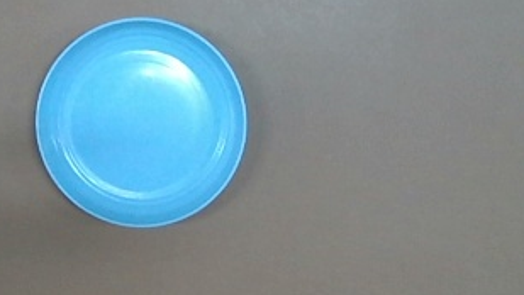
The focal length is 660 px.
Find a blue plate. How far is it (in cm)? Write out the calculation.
Location: (141, 102)
Endpoints: (36, 122), (246, 122)
Size in pixels = 246 - 36 = 210 px
True size ~ 19.7 cm
Distance from the camera = focal length * true size / size in pixels = 660 * 19.7 / 210 = 61.9 cm
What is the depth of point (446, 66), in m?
0.63
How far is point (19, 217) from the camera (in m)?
0.65
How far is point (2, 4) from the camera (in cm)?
63.0
